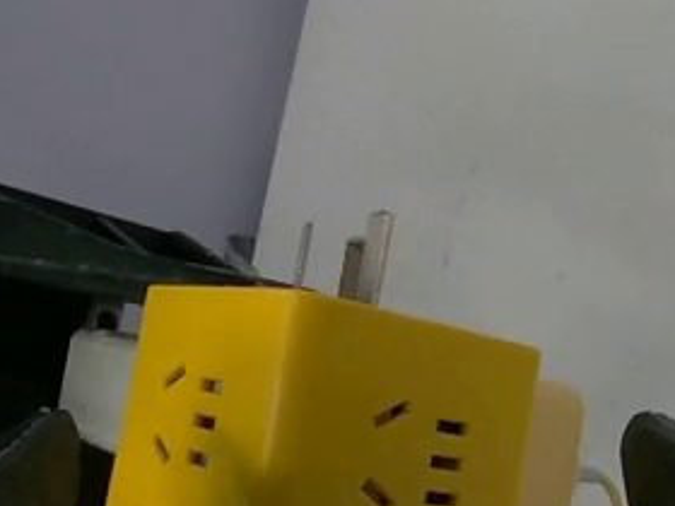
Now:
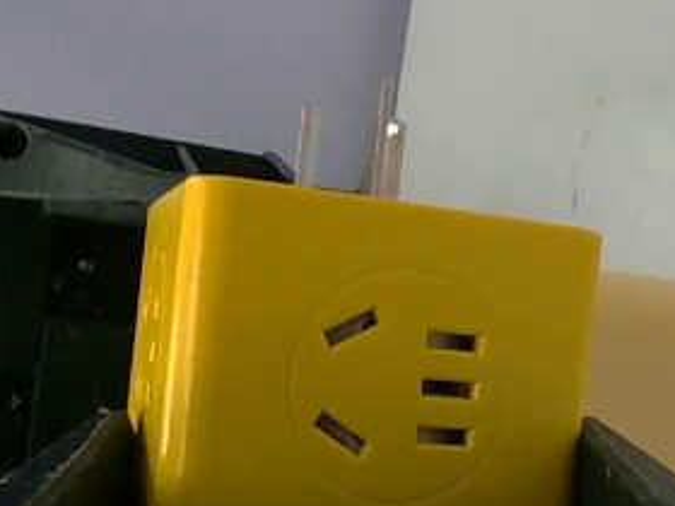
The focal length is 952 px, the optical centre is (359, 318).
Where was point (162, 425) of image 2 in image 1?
moved
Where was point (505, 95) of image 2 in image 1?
[383, 155]
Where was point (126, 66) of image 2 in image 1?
[5, 94]
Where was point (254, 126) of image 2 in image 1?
[132, 165]
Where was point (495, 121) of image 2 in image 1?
[372, 180]
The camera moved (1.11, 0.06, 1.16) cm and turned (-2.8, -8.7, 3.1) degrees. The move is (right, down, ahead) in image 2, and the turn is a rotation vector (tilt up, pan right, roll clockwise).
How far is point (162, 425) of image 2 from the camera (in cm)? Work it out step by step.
Match in image 1: it moved, so can't triangulate
Estimated depth ≈ 11.9 cm
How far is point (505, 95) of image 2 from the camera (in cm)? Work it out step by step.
Match in image 1: (383, 155)
Lens distortion: small
Without the rotation = (383, 155) rotated by (2.8, 8.7, -3.1) degrees = (520, 99)
Parallax in x = 520 - 505 = 15 px
Pixels from centre = 520 - 359 = 161 px
Depth = (focal length × move right - pixels from centre × move ahead) / parallax = (952 × 1.11 - 161 × 1.16) / 15 = (1056.72 - 186.76) / 15 = 869.96 / 15 = 58.0 cm
